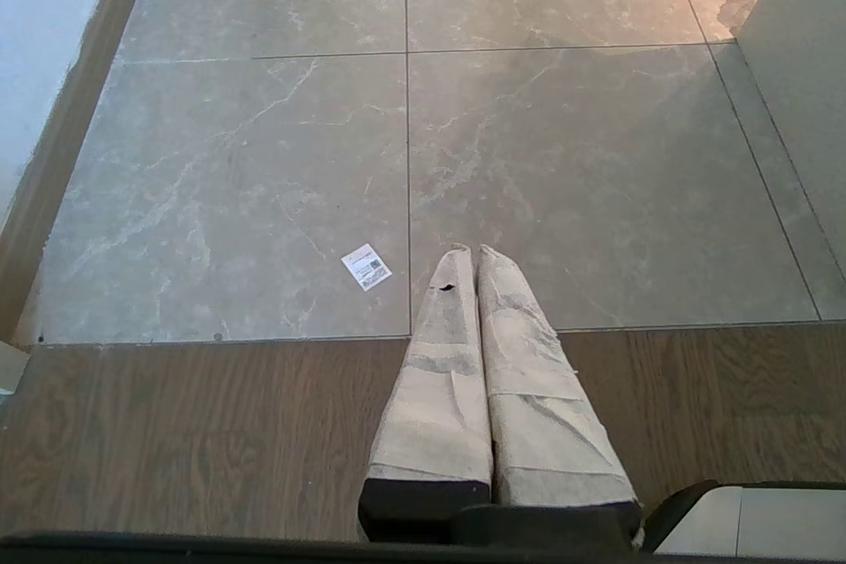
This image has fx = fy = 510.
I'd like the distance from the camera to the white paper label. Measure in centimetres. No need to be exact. Approximately 80 centimeters.
